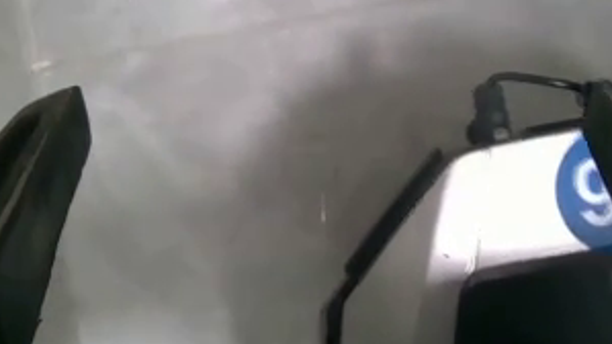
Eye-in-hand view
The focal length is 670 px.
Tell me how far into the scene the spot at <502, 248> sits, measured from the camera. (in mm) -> Maybe 475 millimeters.
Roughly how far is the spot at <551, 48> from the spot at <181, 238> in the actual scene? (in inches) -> Approximately 17.4 inches.
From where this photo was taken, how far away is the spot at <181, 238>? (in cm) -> I'd estimate 72.3 centimeters.
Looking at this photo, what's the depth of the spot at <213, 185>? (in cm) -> The spot at <213, 185> sits about 71.8 centimeters away.
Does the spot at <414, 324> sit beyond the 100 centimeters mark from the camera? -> no
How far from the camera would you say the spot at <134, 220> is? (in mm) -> Maybe 724 millimeters.
